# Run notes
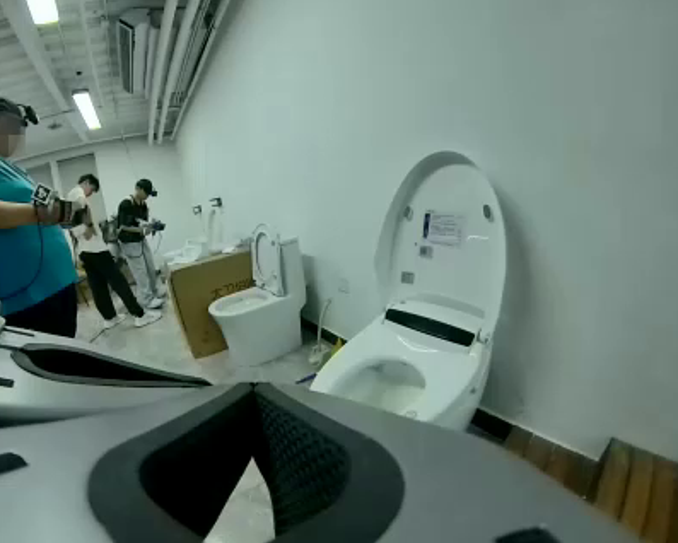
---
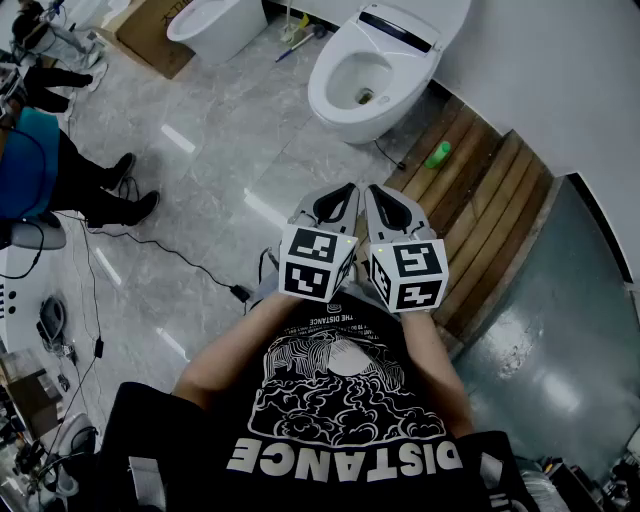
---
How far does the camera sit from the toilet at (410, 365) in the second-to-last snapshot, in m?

0.78 m

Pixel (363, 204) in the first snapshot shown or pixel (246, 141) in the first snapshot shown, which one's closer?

Pixel (363, 204) in the first snapshot shown

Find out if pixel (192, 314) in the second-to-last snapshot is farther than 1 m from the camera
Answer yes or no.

Yes

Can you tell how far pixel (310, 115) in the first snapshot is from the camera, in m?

1.17 m

